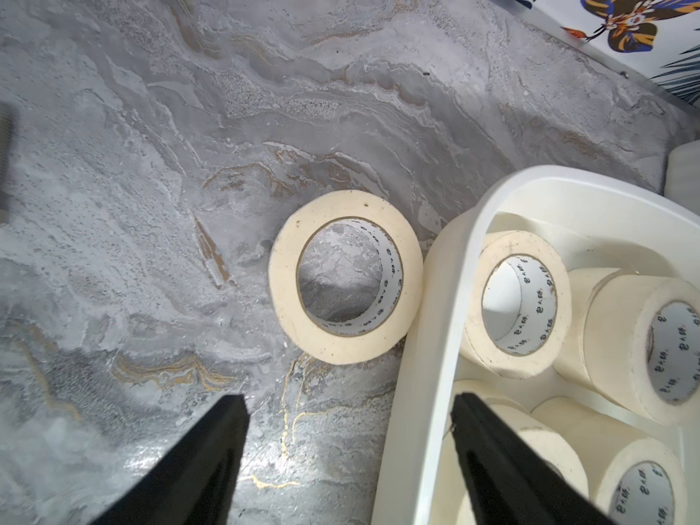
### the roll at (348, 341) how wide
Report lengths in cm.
It measures about 11.1 cm.

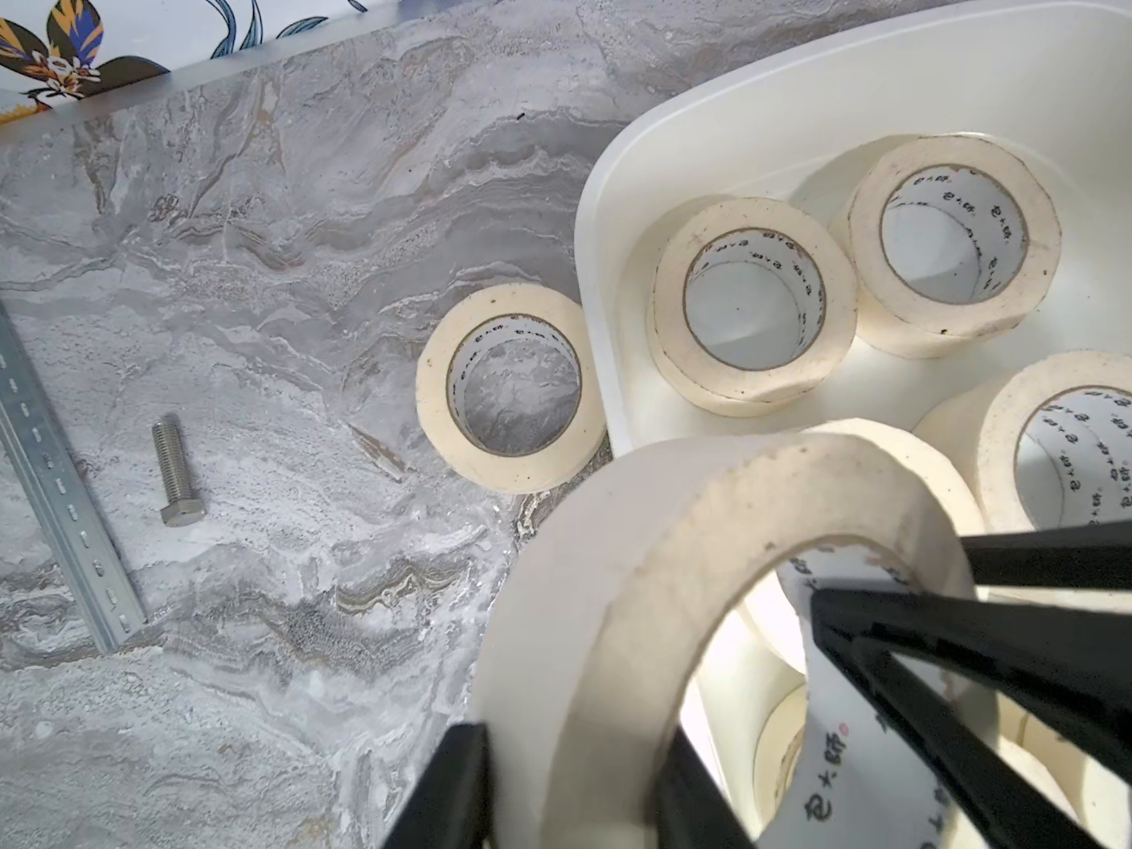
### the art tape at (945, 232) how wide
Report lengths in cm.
It measures about 11.5 cm.

